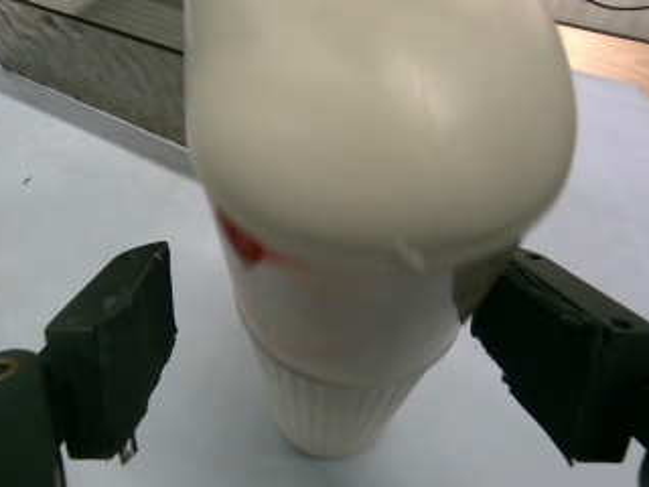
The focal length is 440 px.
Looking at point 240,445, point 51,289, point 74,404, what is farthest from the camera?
point 51,289

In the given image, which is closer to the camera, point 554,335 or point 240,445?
point 554,335

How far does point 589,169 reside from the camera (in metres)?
0.282

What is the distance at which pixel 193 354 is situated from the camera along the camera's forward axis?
0.696 feet

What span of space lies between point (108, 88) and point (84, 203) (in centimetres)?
7.9

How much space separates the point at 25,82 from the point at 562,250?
1.295 feet

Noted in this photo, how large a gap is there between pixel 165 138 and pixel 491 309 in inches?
10.14

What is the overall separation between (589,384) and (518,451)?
0.474 feet

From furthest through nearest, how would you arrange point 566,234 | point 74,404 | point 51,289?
point 566,234
point 51,289
point 74,404

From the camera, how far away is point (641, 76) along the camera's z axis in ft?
1.200

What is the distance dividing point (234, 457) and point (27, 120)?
28.0 centimetres

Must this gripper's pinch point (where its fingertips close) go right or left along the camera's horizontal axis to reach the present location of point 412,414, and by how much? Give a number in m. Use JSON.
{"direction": "right", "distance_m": 0.040}

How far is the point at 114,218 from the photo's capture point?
25.6 centimetres

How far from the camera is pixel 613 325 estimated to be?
2.77 inches

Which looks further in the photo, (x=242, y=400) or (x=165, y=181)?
(x=165, y=181)

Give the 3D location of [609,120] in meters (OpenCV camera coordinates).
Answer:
(0.188, -0.082, 0.309)

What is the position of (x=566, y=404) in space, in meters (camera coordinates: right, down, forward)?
(0.040, 0.026, 0.076)

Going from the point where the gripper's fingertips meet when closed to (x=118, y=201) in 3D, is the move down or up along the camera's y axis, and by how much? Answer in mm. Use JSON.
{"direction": "up", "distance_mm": 32}

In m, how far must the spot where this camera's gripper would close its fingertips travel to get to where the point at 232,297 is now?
0.128

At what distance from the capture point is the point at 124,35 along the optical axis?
9.00 inches

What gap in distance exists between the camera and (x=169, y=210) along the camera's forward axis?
26.0cm

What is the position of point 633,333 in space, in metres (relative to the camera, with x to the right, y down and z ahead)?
(0.045, 0.013, 0.069)

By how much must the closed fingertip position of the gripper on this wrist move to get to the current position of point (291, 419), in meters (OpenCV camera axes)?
(-0.011, 0.058, 0.049)

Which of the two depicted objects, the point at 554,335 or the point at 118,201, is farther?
the point at 118,201

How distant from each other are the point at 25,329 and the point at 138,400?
189mm

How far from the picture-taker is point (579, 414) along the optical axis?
73 mm

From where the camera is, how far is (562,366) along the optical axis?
0.076 m
